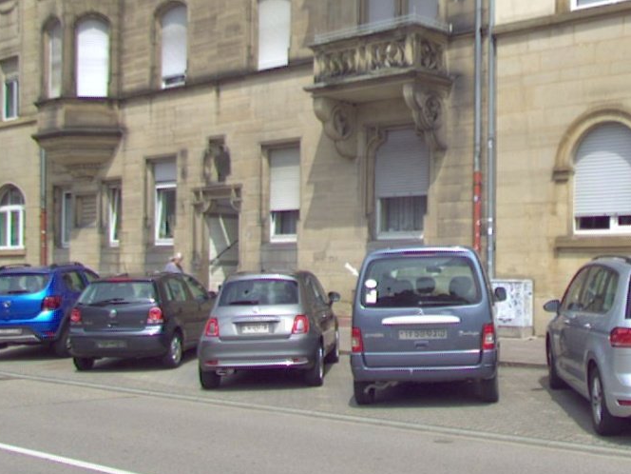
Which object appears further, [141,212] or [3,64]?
[3,64]

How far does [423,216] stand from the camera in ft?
61.9

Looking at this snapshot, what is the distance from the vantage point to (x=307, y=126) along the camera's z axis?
792 inches

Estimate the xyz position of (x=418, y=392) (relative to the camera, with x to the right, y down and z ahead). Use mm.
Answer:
(1326, 1920, 11906)

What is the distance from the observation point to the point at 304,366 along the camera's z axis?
12.2 meters

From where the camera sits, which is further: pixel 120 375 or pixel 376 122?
pixel 376 122

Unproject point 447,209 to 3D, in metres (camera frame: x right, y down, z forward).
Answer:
(2.46, -0.49, 17.47)

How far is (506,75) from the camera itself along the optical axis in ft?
54.6

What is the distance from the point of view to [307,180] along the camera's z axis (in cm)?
2006

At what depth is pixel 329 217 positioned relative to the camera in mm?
19574

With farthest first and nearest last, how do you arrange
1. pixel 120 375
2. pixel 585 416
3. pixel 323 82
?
pixel 323 82 → pixel 120 375 → pixel 585 416

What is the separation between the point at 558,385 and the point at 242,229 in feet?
37.4

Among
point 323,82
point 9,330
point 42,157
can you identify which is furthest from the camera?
point 42,157

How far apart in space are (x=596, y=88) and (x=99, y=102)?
14000mm

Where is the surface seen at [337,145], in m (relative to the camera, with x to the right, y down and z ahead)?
(0.47, -1.76, 18.86)

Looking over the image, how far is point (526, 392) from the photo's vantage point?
1153 centimetres

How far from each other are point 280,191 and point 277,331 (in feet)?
29.2

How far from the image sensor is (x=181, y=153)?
23.2 metres

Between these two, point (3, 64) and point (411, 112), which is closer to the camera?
point (411, 112)

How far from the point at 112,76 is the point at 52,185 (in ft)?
13.0

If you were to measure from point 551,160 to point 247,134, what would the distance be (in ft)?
25.8

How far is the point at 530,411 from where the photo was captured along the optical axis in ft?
33.3

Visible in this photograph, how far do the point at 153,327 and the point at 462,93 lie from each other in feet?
23.1
